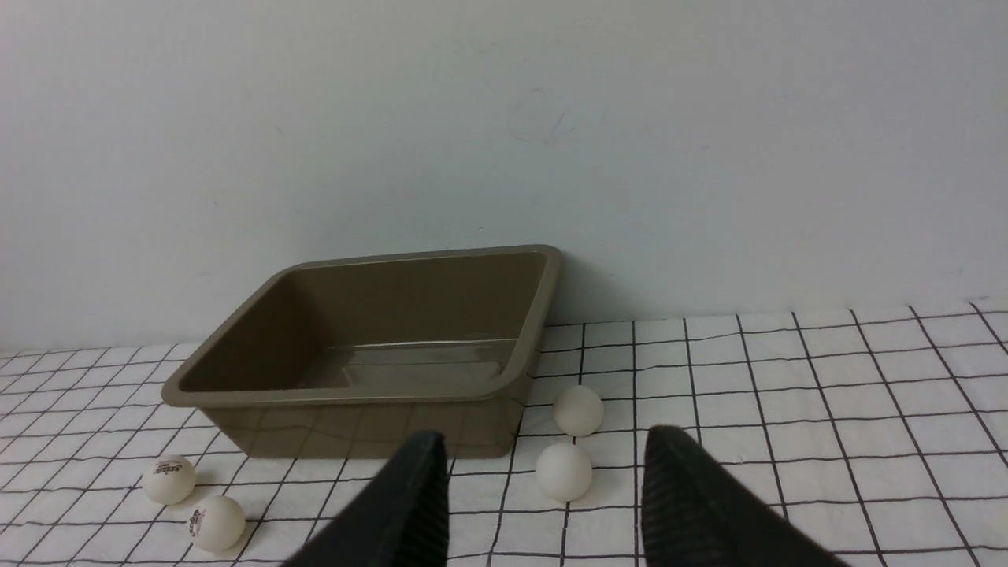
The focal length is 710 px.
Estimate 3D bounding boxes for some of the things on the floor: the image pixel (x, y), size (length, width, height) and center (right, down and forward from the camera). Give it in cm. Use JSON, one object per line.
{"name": "white ball", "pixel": [564, 470], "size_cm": [3.7, 2.4, 3.5], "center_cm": [4.3, 13.6, 49.7]}

